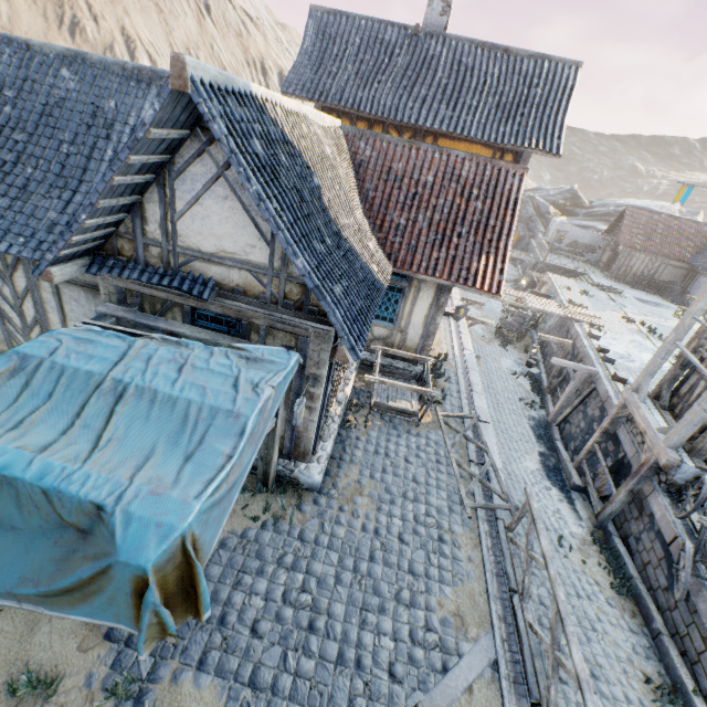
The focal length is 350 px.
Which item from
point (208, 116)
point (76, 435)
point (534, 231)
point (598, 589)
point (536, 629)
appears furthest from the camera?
point (534, 231)

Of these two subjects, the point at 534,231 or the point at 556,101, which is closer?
the point at 556,101

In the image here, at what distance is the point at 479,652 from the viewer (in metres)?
5.29

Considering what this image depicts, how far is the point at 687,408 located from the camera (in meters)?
10.1

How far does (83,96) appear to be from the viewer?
21.2 ft

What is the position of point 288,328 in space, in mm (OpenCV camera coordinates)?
(-1033, -397, 5652)

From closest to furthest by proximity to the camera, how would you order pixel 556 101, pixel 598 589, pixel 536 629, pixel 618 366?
pixel 536 629 → pixel 598 589 → pixel 556 101 → pixel 618 366

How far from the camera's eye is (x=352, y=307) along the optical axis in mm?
5566

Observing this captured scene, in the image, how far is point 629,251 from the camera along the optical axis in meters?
31.1

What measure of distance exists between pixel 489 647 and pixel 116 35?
68.3 m

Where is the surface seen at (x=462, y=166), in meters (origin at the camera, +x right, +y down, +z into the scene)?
(3.11, -5.36, 10.12)

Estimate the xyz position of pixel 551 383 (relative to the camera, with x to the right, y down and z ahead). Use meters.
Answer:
(10.02, 1.53, 17.86)

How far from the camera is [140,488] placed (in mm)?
3109

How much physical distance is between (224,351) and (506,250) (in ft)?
26.6

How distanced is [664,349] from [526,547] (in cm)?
837

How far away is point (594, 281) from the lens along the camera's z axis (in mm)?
30172

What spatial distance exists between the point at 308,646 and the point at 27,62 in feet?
36.4

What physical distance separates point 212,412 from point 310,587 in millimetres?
3509

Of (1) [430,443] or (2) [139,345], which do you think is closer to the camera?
(2) [139,345]

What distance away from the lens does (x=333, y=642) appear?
5.05 meters

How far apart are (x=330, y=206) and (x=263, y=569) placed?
6.60 m

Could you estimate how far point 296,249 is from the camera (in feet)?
15.1

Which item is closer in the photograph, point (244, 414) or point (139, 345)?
point (244, 414)
